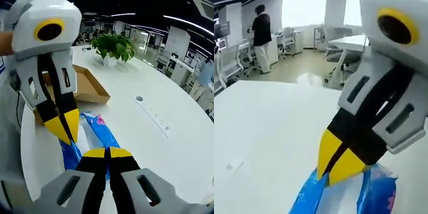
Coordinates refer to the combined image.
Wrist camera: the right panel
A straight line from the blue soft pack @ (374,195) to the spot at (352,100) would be 83 millimetres long.
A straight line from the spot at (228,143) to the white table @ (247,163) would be 137 millimetres long.
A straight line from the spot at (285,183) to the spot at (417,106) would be 315 millimetres long.
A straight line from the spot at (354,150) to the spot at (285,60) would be 4084 millimetres long.
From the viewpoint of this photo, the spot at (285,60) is 3877 millimetres away.
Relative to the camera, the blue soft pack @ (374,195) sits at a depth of 108 millimetres.
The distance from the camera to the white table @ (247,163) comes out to 370 millimetres.
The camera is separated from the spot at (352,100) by 124 millimetres.
